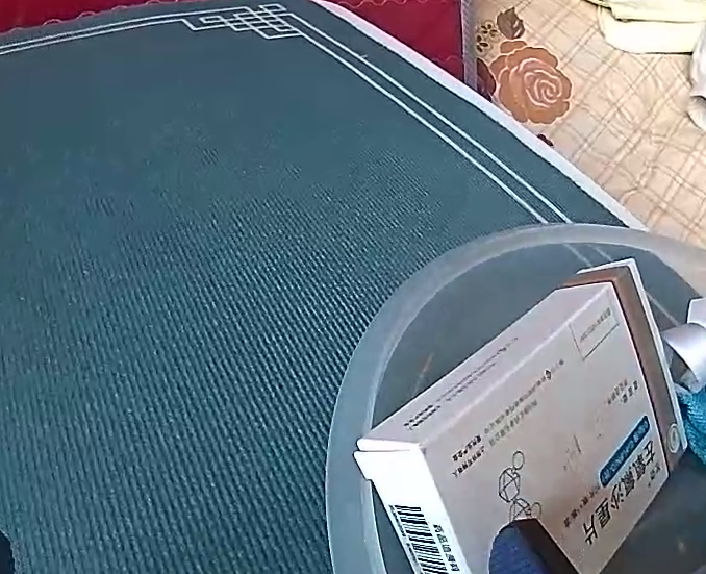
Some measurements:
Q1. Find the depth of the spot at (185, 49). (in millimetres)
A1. 387 millimetres

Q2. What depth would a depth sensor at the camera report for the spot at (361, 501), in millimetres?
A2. 129 millimetres

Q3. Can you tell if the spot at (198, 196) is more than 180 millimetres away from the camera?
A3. yes

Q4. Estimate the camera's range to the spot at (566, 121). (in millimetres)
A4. 855 millimetres

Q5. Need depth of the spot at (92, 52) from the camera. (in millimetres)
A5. 374 millimetres

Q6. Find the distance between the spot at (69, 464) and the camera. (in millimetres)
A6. 162 millimetres

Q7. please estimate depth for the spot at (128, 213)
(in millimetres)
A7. 251 millimetres

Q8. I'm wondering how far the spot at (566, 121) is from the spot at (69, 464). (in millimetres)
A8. 842 millimetres

